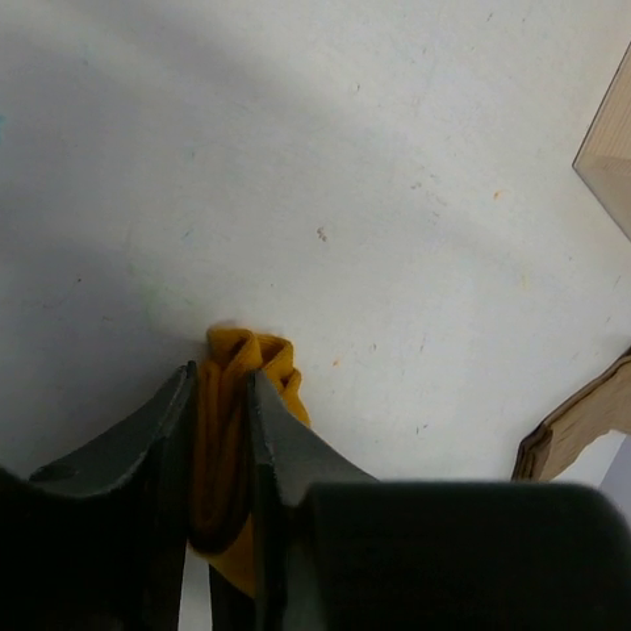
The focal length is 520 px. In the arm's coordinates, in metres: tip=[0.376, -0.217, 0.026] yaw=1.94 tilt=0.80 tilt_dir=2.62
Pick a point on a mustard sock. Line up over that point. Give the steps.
Mustard sock: at (221, 519)
Where the gripper would land: (223, 379)
Offset right in the image ≈ -0.018 m
Offset up in the image ≈ -0.022 m
Image right, in the arm's axes = (cos(yaw), sin(yaw)) = (cos(1.94), sin(1.94)) = (-0.361, 0.933)
Image up, in the arm's axes = (-sin(yaw), cos(yaw)) = (-0.933, -0.361)
Move = offset right × image right + offset up × image up = -0.018 × (-0.361, 0.933) + (-0.022) × (-0.933, -0.361) = (0.027, -0.009) m
Goal = tip + move = (0.376, -0.217) + (0.027, -0.009) = (0.403, -0.226) m
Distance to move = √(0.027² + (-0.009)²) = 0.028 m
Lined up to begin with (within 0.02 m)? 0.028 ≥ 0.02, so no
